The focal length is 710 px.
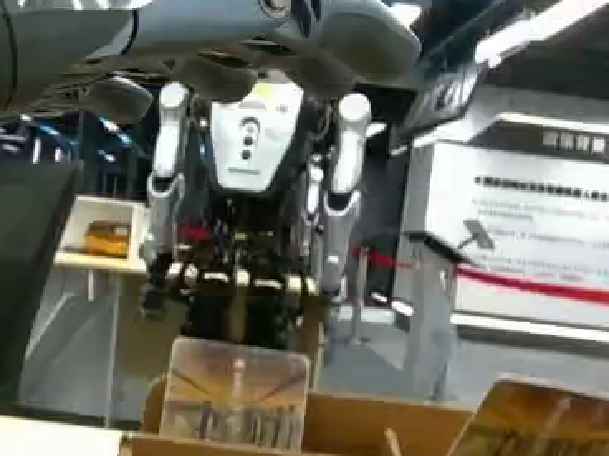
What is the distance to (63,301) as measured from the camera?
10.304 feet

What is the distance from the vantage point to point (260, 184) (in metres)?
2.16

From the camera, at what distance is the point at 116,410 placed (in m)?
3.17

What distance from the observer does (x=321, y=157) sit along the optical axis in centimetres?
224.6

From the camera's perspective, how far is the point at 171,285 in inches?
95.52

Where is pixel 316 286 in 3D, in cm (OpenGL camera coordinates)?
(3.5, -19.6, -236.2)

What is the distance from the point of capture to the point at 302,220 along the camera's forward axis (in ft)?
7.67

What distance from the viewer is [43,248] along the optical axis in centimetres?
97.2

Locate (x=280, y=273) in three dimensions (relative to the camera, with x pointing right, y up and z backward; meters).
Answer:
(-0.085, -0.152, -2.350)

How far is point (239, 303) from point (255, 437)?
213.3cm

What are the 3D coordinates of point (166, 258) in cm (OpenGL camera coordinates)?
(-48.2, -10.7, -242.1)

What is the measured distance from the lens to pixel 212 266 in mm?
2353

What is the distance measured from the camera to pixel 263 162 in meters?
2.16
